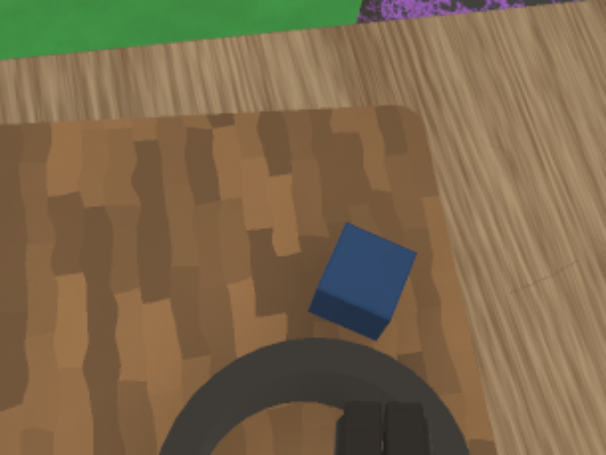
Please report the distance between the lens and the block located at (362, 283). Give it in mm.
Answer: approximately 284 mm
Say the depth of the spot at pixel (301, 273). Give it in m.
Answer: approximately 0.314 m
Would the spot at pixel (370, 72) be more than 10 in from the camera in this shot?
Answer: yes
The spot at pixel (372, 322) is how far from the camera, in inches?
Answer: approximately 11.4 in
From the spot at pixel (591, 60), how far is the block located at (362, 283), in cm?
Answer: approximately 18.1 cm
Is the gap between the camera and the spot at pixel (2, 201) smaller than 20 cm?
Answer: no
